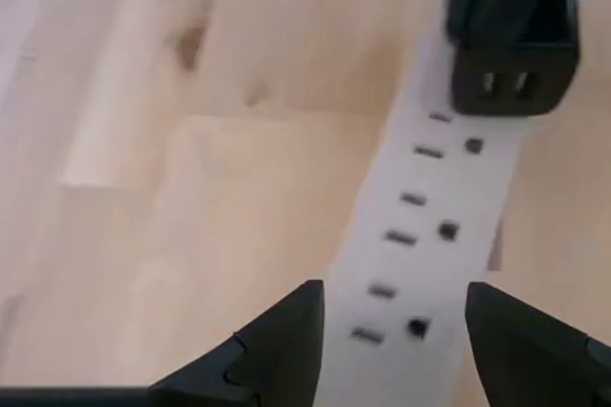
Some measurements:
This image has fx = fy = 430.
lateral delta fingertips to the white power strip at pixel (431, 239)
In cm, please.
Should be 1.4 cm to the right.
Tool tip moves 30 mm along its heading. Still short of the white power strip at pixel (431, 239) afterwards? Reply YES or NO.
YES
